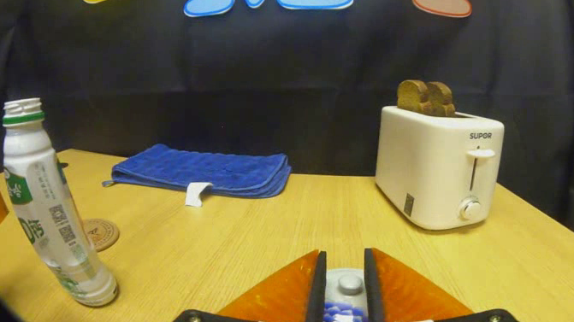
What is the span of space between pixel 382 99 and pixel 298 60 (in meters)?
0.189

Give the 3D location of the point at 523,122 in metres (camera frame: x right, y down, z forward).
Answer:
(0.509, -0.084, 0.422)

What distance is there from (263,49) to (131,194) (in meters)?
0.396

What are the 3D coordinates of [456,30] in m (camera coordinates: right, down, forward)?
(0.343, -0.308, 0.421)

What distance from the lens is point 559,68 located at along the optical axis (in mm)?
337

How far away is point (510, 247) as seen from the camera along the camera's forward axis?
0.228m

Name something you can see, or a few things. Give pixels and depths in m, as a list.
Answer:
- teapot lid (348, 289): 0.125 m

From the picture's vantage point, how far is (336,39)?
1.525ft

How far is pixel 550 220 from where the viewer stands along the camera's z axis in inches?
9.83

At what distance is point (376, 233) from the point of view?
0.321 m

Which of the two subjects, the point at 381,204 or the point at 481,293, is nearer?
the point at 481,293

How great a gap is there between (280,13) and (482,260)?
0.561 metres

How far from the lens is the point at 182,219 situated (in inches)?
14.39

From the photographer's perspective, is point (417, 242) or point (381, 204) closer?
point (417, 242)

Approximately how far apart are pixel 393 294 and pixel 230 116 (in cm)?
51.4

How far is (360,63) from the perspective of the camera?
0.477 m

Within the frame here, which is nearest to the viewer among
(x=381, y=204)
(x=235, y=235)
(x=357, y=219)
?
(x=235, y=235)

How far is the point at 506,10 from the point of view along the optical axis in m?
0.369
